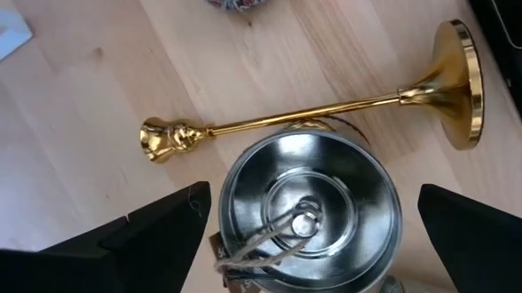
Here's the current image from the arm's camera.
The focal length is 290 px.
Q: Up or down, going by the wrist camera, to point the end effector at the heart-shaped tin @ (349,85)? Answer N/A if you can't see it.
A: N/A
